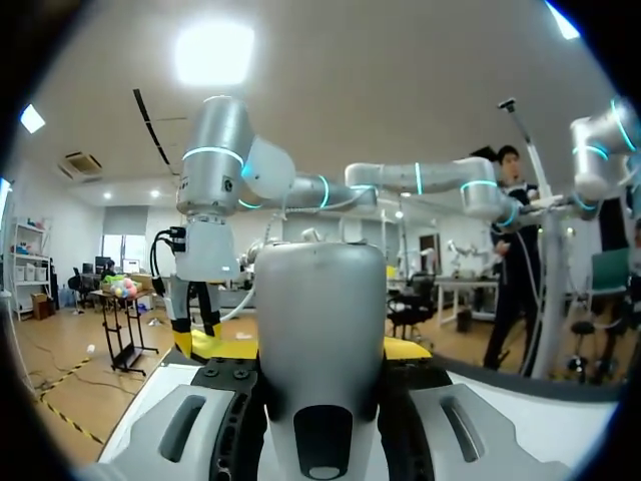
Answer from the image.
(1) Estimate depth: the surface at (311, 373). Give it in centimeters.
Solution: 6.4 cm
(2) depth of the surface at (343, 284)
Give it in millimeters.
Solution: 66 mm
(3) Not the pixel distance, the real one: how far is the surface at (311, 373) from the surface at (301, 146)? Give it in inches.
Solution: 118.3 in
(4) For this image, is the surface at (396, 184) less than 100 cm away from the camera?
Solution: yep
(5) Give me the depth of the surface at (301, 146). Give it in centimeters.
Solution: 268.3 cm
